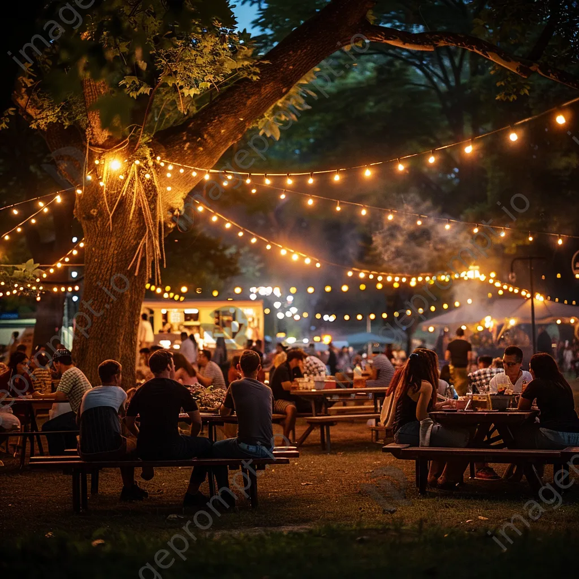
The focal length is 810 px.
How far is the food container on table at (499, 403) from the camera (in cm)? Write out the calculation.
Endpoints: (487, 400), (510, 400)
True span ~ 21.1 cm
Span in the image = 510 - 487 = 23 px
Distance = focal length * true span / span in the image = 810 * 21.1 / 23 = 743.1 cm
